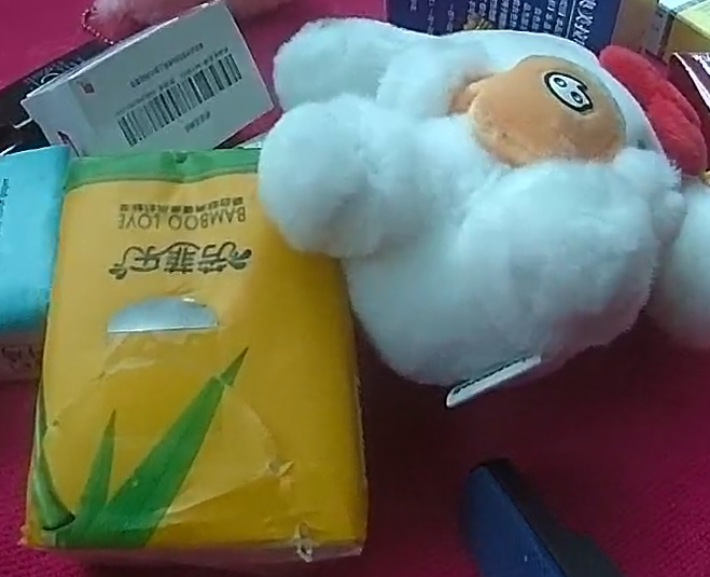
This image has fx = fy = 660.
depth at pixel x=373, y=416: 0.131 metres
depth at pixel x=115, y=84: 0.136 metres
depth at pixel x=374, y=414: 0.132 metres
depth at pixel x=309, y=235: 0.096 metres
